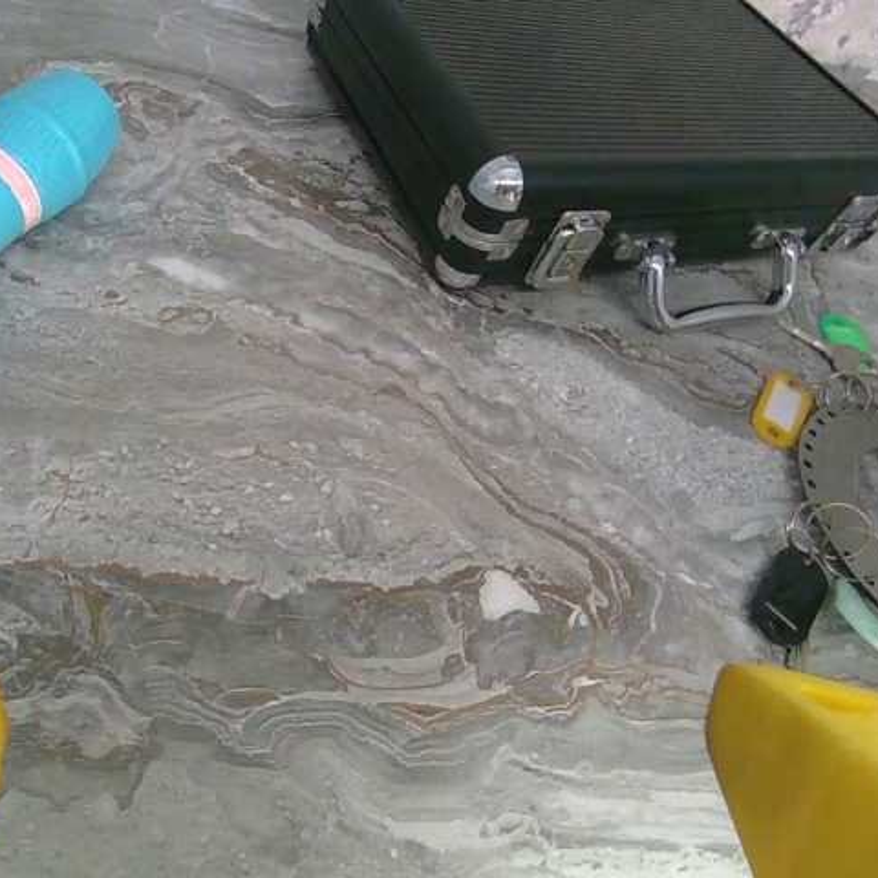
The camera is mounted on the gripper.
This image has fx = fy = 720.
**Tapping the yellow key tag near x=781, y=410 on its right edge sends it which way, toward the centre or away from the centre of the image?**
toward the centre

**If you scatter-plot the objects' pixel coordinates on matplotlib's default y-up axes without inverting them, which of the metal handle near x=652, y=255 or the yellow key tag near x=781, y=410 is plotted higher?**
the yellow key tag

